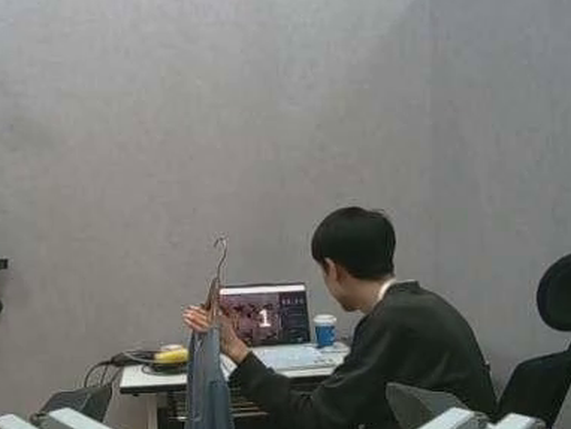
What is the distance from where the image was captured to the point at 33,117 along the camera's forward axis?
1822 mm

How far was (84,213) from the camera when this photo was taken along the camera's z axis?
1.85m

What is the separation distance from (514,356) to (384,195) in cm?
78.2

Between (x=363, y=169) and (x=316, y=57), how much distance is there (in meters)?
0.49

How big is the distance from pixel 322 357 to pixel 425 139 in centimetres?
102.4

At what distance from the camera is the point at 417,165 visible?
7.326 feet

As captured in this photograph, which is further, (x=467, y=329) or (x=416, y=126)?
(x=416, y=126)

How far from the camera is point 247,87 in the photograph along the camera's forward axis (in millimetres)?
2055

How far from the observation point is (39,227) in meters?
1.81

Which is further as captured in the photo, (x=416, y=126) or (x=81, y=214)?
(x=416, y=126)

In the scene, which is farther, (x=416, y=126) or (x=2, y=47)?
(x=416, y=126)

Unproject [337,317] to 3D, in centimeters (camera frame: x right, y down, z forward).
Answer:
(20.4, 42.0, 212.1)

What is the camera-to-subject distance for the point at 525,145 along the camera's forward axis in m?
1.72

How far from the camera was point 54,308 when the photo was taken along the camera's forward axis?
181.4 centimetres

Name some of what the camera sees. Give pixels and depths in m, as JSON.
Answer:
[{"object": "garment", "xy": [207, 398], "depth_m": 1.008}]

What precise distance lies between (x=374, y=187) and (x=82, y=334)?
1.29 meters

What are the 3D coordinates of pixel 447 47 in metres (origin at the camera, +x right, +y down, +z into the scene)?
(0.623, -0.649, 2.128)

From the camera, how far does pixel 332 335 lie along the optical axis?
196.8 centimetres
